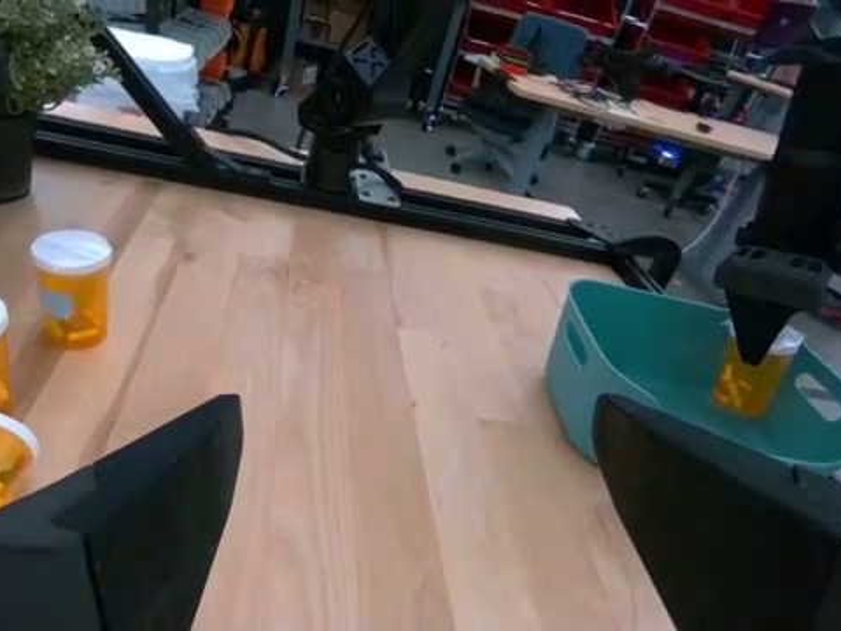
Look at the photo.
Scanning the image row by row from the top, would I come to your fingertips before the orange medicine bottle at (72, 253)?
no
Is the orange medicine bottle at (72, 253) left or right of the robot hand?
left
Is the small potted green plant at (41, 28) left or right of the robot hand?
left
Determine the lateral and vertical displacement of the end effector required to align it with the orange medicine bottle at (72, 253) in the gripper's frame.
18.6 cm left and 2.7 cm down
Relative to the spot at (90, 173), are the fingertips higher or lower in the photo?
lower
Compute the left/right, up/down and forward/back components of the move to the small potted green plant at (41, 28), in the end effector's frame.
24.3 cm left, 10.8 cm up and 35.5 cm forward
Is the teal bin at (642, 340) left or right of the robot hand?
right
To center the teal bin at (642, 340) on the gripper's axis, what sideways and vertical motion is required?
22.3 cm right and 12.9 cm down
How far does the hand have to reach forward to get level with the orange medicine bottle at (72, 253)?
23.5 cm
